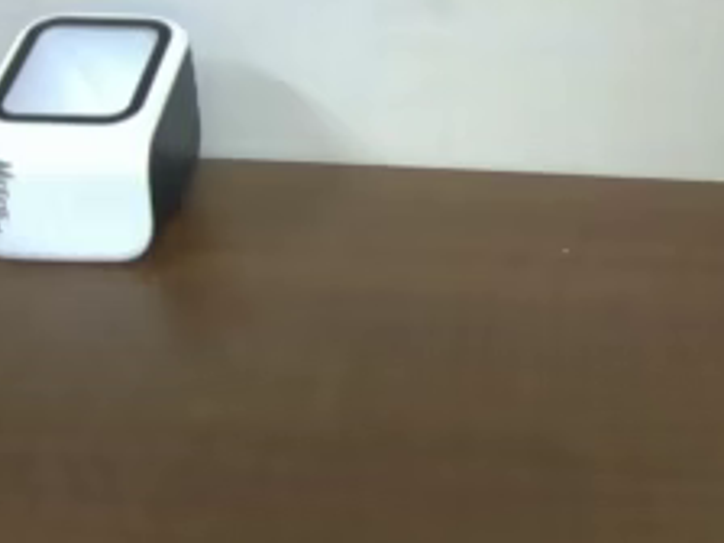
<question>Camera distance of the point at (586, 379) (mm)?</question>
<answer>~432 millimeters</answer>
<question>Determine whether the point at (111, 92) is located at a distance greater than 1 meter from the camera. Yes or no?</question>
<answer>no</answer>
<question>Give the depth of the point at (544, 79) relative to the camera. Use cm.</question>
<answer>~61.2 centimeters</answer>
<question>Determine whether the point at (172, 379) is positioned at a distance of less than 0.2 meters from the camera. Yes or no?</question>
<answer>no</answer>
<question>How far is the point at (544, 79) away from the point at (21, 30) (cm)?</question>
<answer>~30.5 centimeters</answer>
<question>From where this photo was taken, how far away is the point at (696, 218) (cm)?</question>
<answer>~56.5 centimeters</answer>
